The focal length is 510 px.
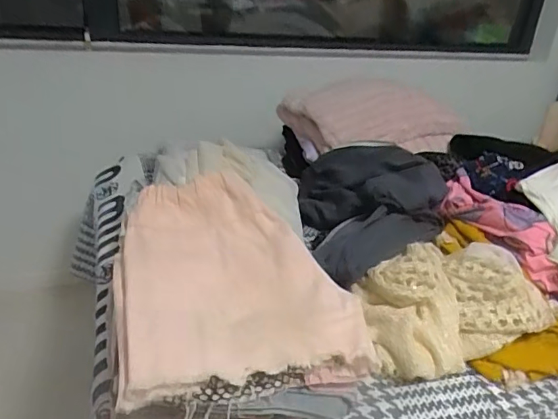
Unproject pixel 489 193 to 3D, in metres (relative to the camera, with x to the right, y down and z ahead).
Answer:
(0.385, -0.030, 0.910)

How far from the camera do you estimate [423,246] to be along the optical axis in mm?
771

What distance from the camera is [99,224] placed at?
1.10 metres

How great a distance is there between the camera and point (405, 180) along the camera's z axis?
3.009ft

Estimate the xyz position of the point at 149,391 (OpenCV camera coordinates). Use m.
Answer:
(-0.124, 0.175, 0.495)

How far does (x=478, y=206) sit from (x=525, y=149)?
194 mm

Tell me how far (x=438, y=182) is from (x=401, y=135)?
9.39 inches

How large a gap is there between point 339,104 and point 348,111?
0.03 meters

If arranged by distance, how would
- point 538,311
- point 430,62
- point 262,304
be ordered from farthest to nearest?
point 430,62
point 538,311
point 262,304

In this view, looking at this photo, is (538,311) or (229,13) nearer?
(538,311)

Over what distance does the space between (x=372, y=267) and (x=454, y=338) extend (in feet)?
0.49

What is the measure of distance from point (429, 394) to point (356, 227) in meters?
0.29

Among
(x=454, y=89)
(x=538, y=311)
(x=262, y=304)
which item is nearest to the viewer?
(x=262, y=304)

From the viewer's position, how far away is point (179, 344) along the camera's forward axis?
55.0cm

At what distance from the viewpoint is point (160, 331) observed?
1.839 ft

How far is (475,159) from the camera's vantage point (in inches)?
39.68

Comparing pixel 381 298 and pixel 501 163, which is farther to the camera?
pixel 501 163

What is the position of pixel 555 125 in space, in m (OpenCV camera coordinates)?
(0.643, -0.196, 1.151)

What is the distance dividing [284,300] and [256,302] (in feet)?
0.11

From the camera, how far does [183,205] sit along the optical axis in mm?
739

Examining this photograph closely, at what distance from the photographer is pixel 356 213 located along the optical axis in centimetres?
91.0

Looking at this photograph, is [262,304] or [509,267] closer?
[262,304]

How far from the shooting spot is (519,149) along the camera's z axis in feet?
3.17
